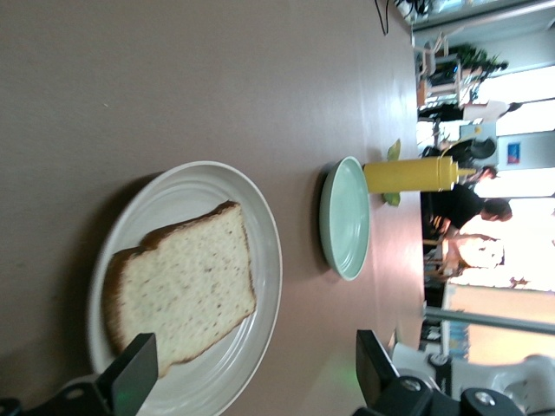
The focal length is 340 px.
(1) 98 mm forward along the gripper axis — would that still leave it short of the bread slice? (Y/N)
Solution: N
(2) How far are the tips of the gripper jaws from the plate seen at 199,387, in millimetres?
Solution: 135 mm
(3) Tell me if the bread slice is further right than the fingers. (Y/N)
Solution: N
